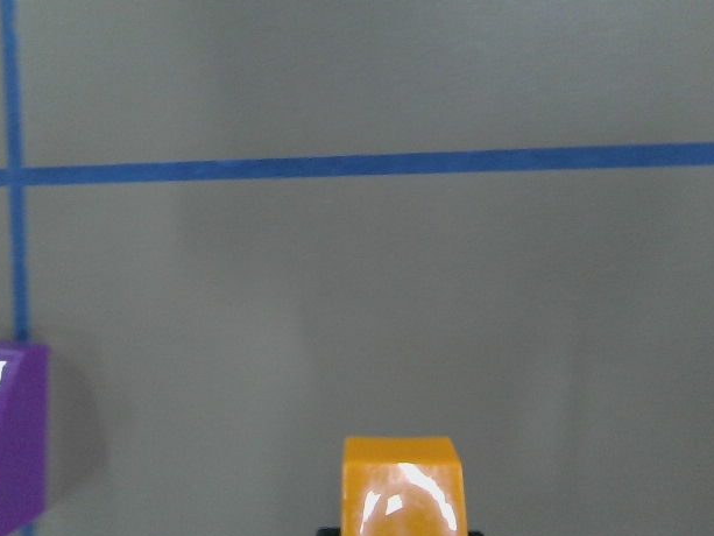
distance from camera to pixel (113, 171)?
288 millimetres.
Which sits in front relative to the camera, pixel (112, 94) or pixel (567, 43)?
Pixel (567, 43).
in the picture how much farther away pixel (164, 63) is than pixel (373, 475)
147 millimetres.
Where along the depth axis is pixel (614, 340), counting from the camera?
244 millimetres.
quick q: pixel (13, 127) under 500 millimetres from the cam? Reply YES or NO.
YES.
